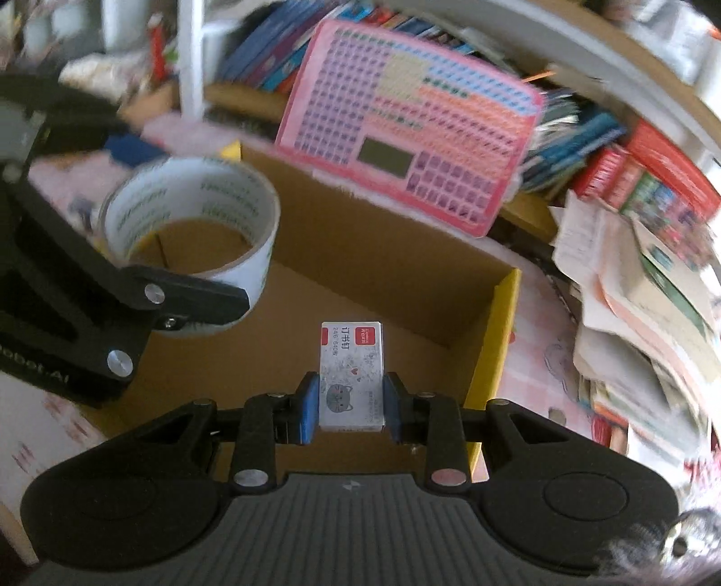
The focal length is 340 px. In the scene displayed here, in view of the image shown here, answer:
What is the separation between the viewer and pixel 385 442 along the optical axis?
0.791 feet

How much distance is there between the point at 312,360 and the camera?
10.74 inches

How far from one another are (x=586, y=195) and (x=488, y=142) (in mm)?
181

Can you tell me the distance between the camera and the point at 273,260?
326mm

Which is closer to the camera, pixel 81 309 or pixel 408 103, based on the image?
pixel 81 309

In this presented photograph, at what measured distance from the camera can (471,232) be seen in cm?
40.4

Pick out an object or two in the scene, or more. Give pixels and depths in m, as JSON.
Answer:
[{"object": "small white staple box", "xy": [352, 374], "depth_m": 0.143}]

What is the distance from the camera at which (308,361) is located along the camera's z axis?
0.271 meters

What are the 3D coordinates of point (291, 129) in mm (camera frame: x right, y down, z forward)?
(-80, -237, 418)

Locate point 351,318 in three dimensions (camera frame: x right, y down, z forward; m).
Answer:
(0.002, 0.015, 0.303)

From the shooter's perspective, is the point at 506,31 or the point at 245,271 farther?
the point at 506,31

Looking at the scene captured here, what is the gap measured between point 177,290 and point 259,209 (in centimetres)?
7.4

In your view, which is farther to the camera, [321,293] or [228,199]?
[321,293]

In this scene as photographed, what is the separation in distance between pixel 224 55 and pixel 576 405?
0.752 metres

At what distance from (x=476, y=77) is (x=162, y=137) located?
47.1 cm

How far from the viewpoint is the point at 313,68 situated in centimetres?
37.3

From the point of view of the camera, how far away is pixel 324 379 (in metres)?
0.142

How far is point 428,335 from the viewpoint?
294 mm
